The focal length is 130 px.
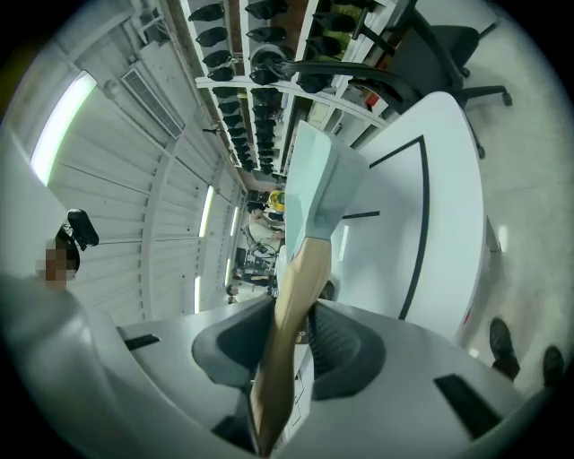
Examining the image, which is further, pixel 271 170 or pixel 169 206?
pixel 271 170

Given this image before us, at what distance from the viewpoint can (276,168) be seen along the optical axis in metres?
2.860

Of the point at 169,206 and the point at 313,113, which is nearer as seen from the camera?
the point at 313,113

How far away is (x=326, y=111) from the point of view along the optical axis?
116.9 centimetres

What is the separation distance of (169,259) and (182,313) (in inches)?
67.83

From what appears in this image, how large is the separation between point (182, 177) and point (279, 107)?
2437mm

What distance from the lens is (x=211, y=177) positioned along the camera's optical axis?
362.4 centimetres

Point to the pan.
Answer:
(316, 177)

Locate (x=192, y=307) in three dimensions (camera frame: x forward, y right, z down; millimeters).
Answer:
(3329, -2981, 2364)

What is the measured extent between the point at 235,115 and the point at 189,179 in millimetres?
2054

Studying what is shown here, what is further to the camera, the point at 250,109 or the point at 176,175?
the point at 176,175

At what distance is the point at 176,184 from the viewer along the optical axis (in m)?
2.193

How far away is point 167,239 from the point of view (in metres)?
2.206

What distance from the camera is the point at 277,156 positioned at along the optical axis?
2352 millimetres

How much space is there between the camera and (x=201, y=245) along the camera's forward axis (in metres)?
3.675

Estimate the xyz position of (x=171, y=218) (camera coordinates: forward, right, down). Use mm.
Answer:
(2274, -2419, -265)

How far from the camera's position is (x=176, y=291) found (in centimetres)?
256.8

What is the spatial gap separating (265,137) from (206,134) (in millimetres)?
2101
